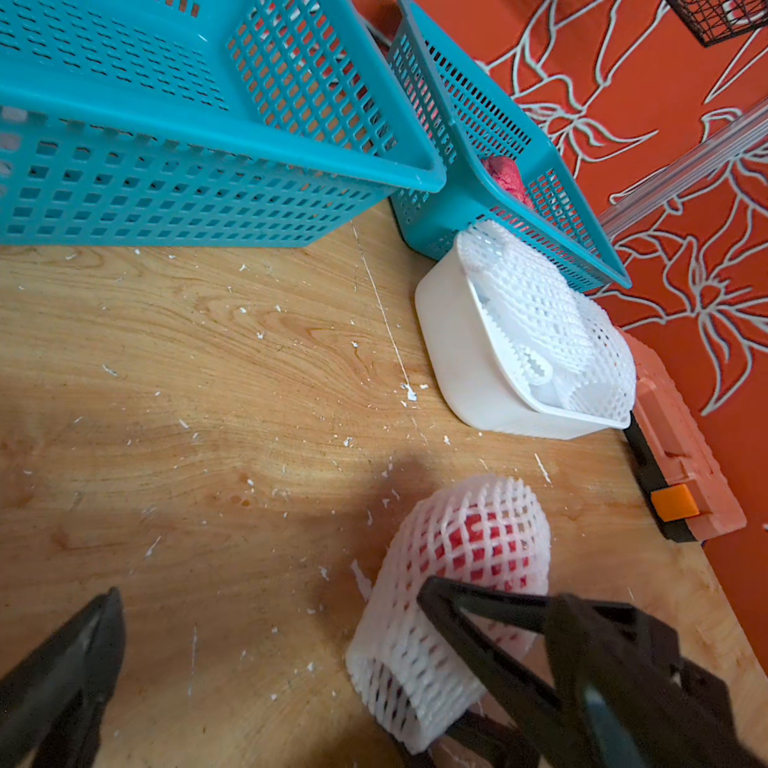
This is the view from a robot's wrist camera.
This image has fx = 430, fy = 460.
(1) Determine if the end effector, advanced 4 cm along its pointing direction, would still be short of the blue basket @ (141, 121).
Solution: yes
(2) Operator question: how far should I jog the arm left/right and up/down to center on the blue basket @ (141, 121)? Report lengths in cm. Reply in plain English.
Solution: Approximately 5.7 cm left and 9.2 cm up.
